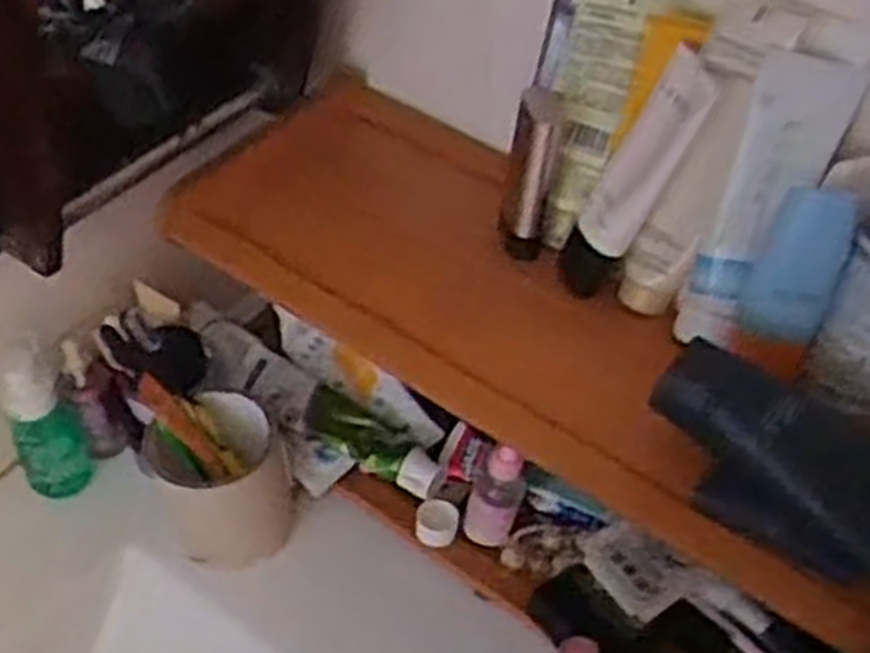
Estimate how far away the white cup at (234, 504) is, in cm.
76.7
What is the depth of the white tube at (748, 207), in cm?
57.1
